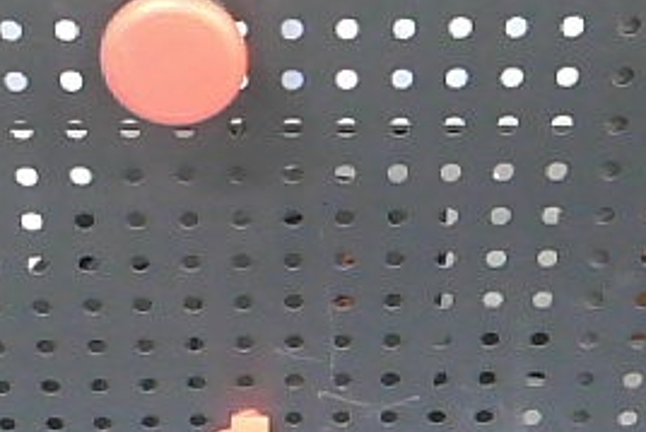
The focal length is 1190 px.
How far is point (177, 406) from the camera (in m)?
0.391
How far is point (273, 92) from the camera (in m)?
0.342
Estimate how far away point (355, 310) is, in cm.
37.7
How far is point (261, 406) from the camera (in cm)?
39.4
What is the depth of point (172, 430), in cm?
39.7
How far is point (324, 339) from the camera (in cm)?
38.1
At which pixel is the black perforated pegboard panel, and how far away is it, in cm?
(153, 107), 31.7 cm
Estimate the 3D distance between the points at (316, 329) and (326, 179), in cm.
5.5
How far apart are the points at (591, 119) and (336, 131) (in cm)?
7.4
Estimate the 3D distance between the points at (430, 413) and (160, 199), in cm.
11.9
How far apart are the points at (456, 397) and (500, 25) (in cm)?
13.4
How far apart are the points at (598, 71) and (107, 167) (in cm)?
14.6
